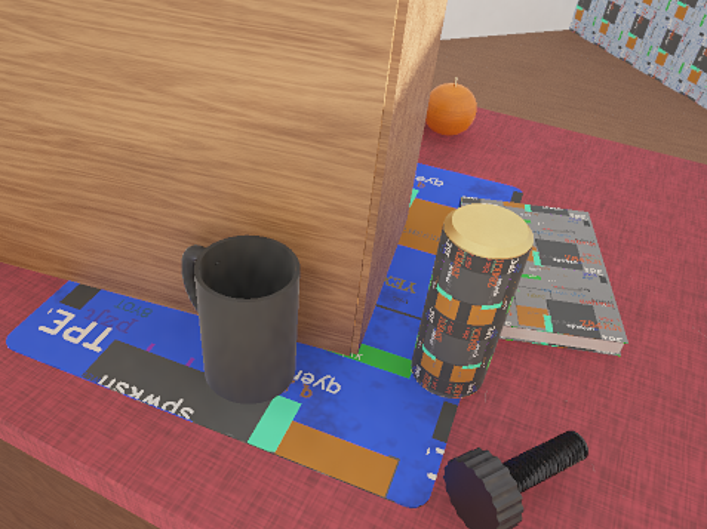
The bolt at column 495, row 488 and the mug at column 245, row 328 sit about 16.9 cm from each other.
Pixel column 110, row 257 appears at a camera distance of 46.8 cm.
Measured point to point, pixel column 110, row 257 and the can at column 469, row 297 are 27.3 cm apart.
